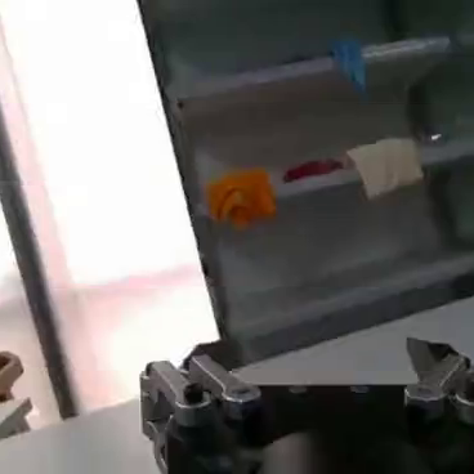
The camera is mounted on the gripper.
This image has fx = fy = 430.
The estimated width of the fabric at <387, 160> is 0.6 ft.
